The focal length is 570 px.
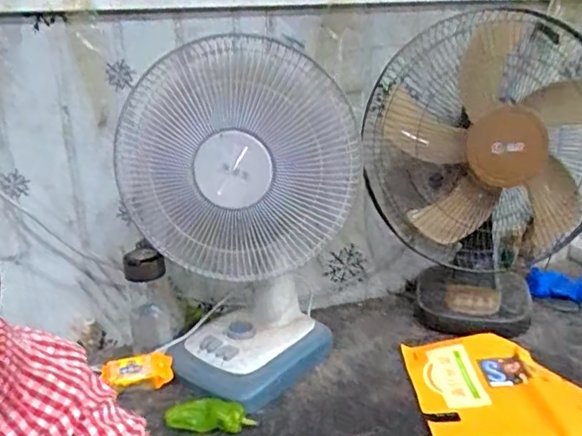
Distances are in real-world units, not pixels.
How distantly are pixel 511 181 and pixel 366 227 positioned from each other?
288mm

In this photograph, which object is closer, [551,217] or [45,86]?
[45,86]

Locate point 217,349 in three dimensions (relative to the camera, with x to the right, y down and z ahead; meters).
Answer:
(-0.110, 0.196, 0.846)

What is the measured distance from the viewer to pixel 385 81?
0.969m

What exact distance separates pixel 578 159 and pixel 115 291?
2.438 feet

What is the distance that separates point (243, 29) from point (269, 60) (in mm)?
153

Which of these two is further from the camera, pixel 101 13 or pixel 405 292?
pixel 405 292

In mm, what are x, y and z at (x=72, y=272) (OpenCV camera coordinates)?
(-351, 88, 908)

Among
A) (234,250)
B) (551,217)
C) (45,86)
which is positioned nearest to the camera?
(234,250)

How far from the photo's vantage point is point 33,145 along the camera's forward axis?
2.780 ft

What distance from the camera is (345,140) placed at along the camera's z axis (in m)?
0.702

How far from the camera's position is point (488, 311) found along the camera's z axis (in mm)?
912

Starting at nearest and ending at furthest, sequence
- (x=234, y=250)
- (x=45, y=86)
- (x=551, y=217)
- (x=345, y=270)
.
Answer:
(x=234, y=250), (x=45, y=86), (x=551, y=217), (x=345, y=270)

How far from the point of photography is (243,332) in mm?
873

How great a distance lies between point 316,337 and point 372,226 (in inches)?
10.18

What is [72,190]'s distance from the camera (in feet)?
2.871

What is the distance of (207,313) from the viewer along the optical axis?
3.235 feet

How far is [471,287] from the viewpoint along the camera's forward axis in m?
0.952

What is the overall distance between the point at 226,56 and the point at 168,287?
1.308 feet

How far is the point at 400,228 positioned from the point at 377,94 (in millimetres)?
233

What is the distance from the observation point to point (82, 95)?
837mm

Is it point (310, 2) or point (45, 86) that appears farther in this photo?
point (310, 2)

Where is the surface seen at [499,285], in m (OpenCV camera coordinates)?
(0.353, 0.115, 0.957)
